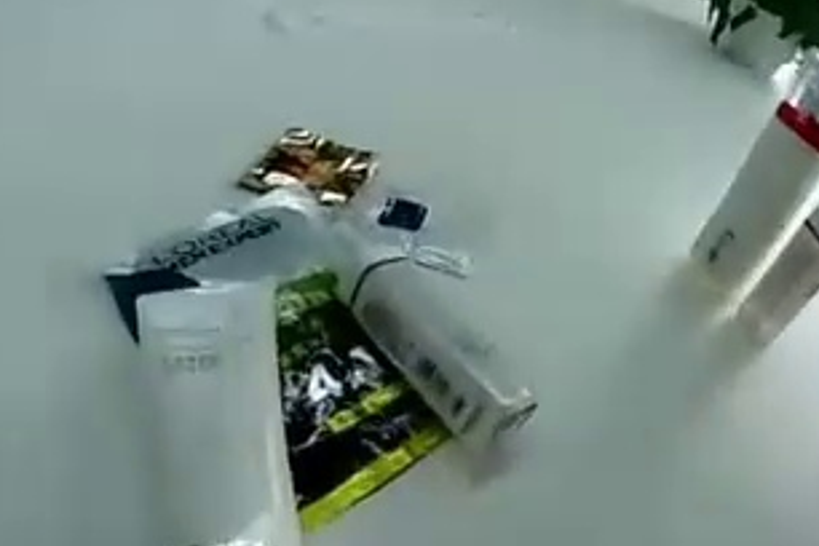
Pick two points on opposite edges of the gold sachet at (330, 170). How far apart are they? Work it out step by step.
True size: about 6.7 cm
Edge pixels: (260, 158), (371, 178)
Size in pixels = sqrt((371 - 260)^2 + (178 - 158)^2) = 113 px
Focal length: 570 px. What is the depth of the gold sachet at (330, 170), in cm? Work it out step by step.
Depth = focal length * true size / size in pixels = 570 * 6.7 / 113 = 33.8 cm
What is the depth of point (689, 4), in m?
1.138
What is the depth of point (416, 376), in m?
0.219
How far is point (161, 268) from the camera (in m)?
0.244
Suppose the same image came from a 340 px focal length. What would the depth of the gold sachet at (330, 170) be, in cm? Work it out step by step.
Depth = focal length * true size / size in pixels = 340 * 6.7 / 113 = 20.2 cm
